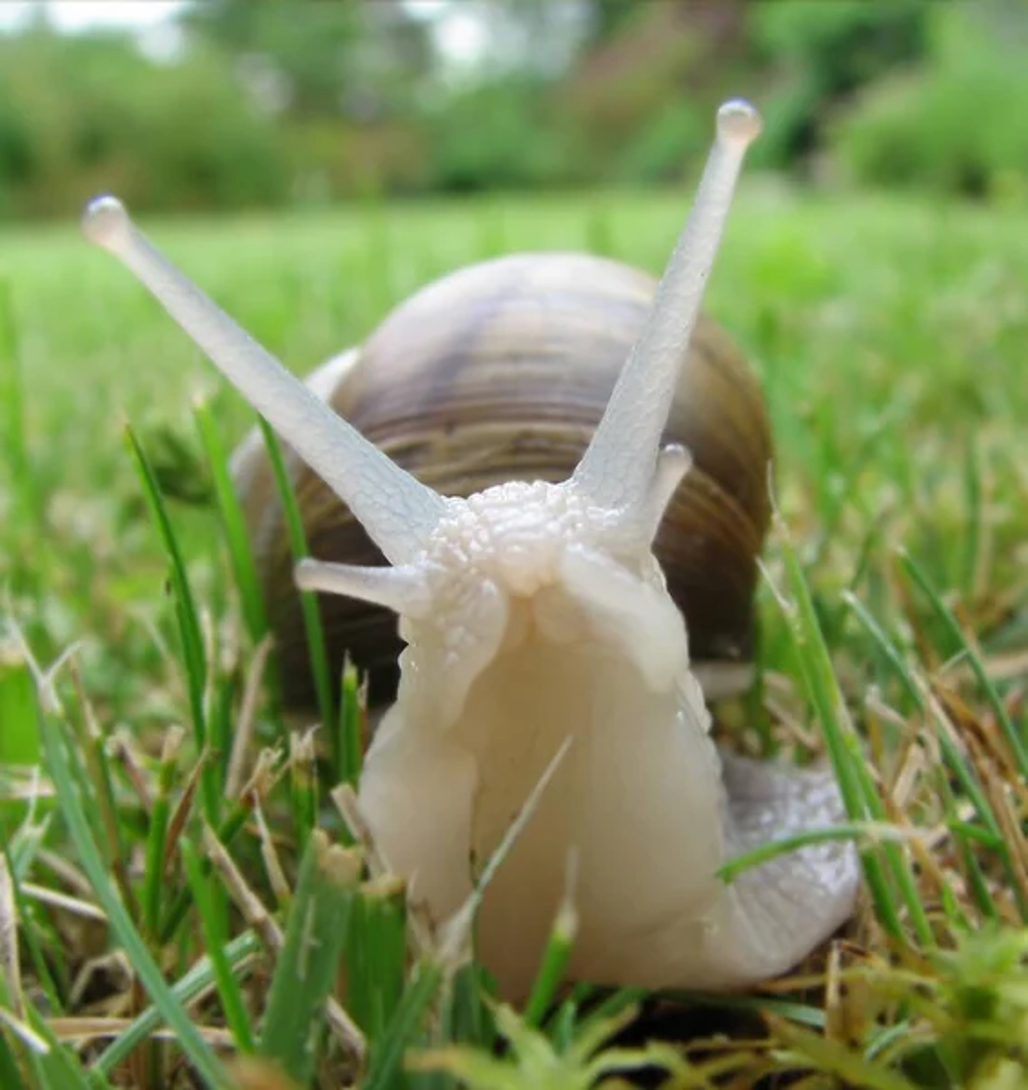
Euclidean distance the pale white snail body located at <558, 676> to the green grass blade located at <834, 727> (metres) ... 0.016
camera depth of the green grass blade located at <834, 727> (metres) ... 0.118
gripper opening for the snail shell located at <523, 420> (metres) ... 0.039
breadth of the pale white snail body located at <558, 676> (metres) ... 0.020
